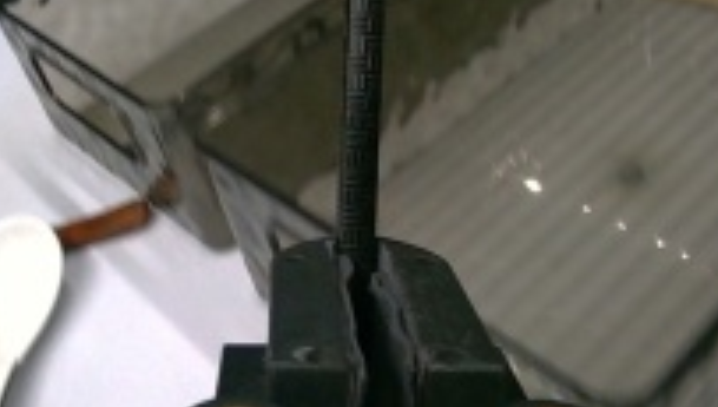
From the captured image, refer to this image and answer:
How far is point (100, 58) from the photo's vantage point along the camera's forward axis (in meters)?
0.395

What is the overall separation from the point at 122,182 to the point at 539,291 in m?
0.193

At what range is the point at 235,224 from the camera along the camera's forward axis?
0.826 feet

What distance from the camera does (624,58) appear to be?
13.81 inches

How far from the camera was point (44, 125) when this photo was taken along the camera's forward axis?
0.396 meters

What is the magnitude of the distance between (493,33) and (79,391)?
0.714 ft

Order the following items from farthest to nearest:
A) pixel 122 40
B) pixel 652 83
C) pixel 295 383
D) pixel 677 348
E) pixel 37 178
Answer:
1. pixel 122 40
2. pixel 37 178
3. pixel 652 83
4. pixel 677 348
5. pixel 295 383

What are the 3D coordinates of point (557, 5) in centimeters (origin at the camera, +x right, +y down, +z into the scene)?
(8.6, -8.7, 35.6)

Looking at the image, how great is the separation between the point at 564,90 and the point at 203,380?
0.195 metres

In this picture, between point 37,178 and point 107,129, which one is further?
point 37,178

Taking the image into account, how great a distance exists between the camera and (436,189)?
1.022ft

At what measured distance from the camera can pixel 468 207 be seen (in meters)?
0.301

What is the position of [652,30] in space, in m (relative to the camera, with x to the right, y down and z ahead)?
(0.129, -0.077, 0.361)

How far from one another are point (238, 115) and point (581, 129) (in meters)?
0.144

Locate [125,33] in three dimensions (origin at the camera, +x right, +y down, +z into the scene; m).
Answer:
(-0.124, -0.090, 0.400)

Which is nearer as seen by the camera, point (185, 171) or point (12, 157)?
point (185, 171)

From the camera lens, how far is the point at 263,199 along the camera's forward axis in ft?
0.707

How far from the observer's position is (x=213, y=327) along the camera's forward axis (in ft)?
0.914

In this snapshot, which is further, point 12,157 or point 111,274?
point 12,157

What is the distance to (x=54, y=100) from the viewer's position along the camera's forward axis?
344 mm

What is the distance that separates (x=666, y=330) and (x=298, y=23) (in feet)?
0.520

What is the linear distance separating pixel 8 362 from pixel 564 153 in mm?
226

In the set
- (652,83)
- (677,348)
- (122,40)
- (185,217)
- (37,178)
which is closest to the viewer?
(677,348)
